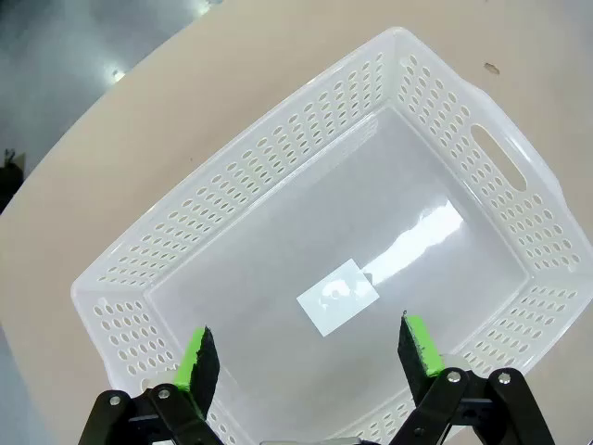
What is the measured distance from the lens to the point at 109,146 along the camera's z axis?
28.4 cm

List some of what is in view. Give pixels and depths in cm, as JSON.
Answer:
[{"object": "white label", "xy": [338, 297], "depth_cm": 23.9}]

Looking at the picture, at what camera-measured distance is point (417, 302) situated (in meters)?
0.231

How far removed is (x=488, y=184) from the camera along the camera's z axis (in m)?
0.218

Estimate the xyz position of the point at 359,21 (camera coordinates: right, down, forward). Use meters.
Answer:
(0.058, -0.189, 0.266)

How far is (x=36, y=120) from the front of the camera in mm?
1073

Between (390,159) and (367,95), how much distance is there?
53 millimetres

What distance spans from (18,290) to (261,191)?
1.020 feet

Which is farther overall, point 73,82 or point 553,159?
point 73,82

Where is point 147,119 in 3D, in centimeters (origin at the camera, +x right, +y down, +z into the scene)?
(-13.8, -10.1, 28.1)

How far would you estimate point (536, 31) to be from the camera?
0.793 ft

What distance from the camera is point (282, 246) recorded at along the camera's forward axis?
0.820ft

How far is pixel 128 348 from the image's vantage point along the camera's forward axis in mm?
207

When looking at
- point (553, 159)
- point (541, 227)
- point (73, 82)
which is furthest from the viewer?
point (73, 82)

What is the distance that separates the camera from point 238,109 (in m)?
0.270

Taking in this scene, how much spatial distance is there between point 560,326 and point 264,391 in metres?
0.213

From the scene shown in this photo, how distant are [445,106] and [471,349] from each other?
17.4cm

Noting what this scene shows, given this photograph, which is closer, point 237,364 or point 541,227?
point 541,227
